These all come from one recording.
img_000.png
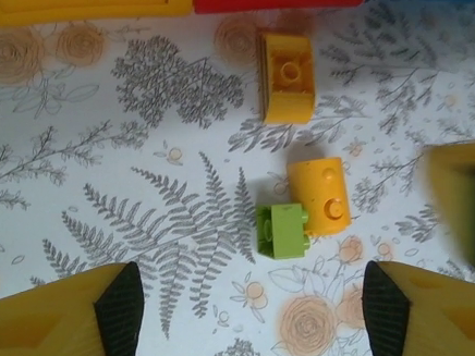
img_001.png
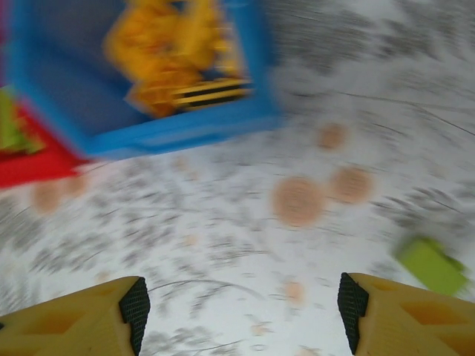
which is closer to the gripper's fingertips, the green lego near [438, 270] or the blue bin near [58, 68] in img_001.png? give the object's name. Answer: the green lego
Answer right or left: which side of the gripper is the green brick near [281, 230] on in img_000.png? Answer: right
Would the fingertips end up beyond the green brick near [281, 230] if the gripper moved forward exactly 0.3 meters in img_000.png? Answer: yes
